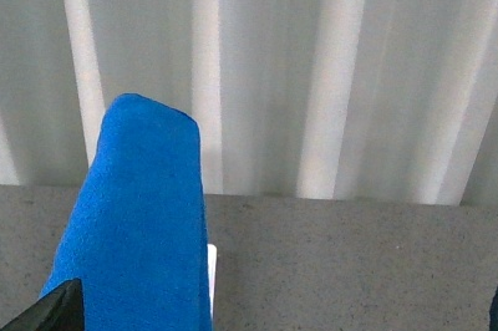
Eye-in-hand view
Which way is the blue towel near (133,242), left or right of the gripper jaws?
The answer is left.
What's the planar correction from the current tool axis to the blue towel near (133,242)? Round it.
It's 7 centimetres left and 11 centimetres down.
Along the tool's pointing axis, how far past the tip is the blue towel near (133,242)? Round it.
The blue towel near (133,242): 17 centimetres.
